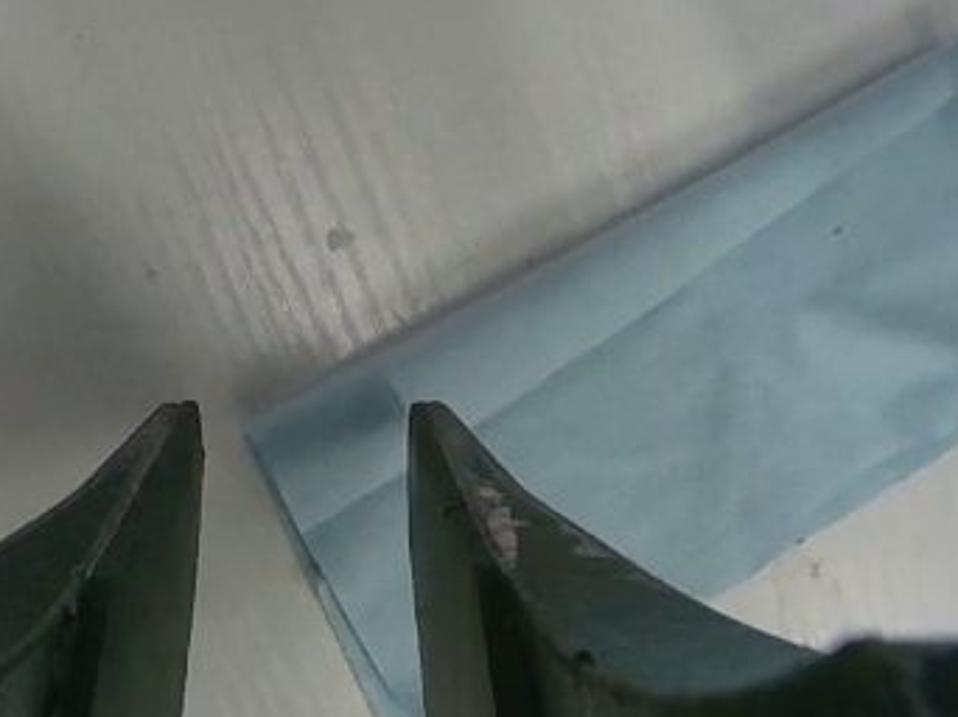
| Euclidean distance to the light blue cloth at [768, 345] from fingertips (cm) | 8 |
